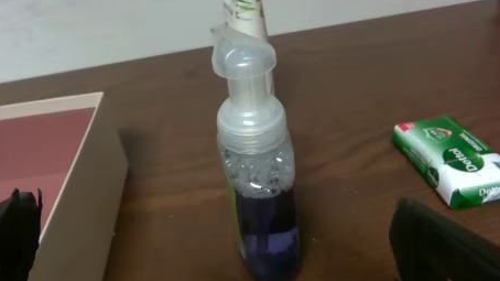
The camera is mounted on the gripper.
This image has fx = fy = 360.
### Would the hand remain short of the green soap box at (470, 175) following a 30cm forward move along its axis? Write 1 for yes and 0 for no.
0

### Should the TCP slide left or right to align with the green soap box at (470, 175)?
Right

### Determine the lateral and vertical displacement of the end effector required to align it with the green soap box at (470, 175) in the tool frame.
19.7cm to the right, 10.0cm down

